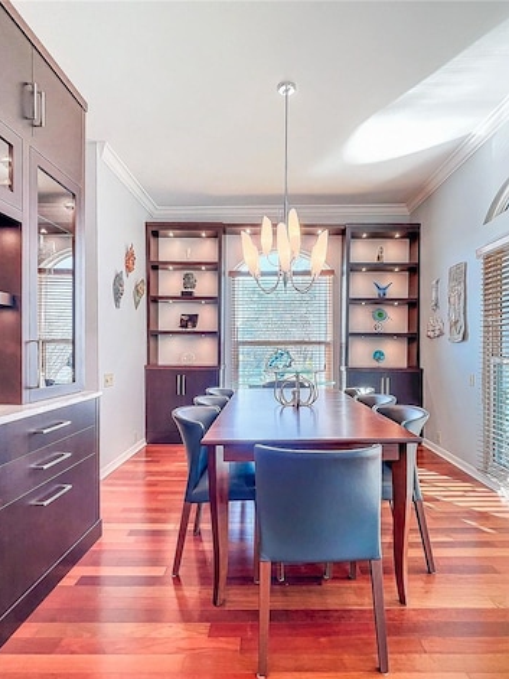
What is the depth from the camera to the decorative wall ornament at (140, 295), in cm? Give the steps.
Edges: (137, 280), (137, 309)
Actual size across the line of sight ≈ 34.7 cm
Size in the image = 309 - 280 = 29 px
Focal length ≈ 430 px
Depth = focal length * actual size / size in the image = 430 * 34.7 / 29 = 514.5 cm
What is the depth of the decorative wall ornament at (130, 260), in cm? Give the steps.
Edges: (130, 244), (129, 276)
Actual size across the line of sight ≈ 35.0 cm
Size in the image = sqrt((130 - 129)^2 + (276 - 244)^2) = 32 px
Depth = focal length * actual size / size in the image = 430 * 35.0 / 32 = 470.3 cm
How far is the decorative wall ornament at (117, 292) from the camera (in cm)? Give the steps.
Edges: (118, 270), (118, 308)
Actual size across the line of sight ≈ 38.8 cm
Size in the image = 308 - 270 = 38 px
Depth = focal length * actual size / size in the image = 430 * 38.8 / 38 = 439.1 cm
